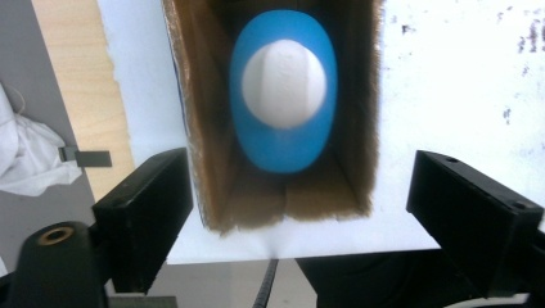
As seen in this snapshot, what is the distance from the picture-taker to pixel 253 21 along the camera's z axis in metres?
0.133

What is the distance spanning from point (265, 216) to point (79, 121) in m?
0.295

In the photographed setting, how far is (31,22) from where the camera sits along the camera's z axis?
0.938 m

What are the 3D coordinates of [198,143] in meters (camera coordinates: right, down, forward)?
(-0.040, -0.006, 0.152)

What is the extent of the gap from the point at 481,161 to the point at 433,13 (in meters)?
0.170

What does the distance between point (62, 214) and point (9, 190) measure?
194 millimetres

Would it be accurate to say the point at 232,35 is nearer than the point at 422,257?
Yes

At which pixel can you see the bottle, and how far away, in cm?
(283, 90), 10.2 cm

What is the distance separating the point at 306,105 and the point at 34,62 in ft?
4.080

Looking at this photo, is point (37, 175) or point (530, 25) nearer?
point (530, 25)

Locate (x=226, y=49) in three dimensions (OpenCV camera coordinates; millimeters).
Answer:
(-39, -89, 235)

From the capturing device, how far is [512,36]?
274mm

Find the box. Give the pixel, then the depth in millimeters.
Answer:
[357, 109], 154 millimeters

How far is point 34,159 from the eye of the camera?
101.9 centimetres

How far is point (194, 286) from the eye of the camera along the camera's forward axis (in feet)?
3.795

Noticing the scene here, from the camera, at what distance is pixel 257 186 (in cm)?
20.0

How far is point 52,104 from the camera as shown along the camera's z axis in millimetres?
1002

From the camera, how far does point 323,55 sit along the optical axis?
12.5 cm

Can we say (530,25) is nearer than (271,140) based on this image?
No
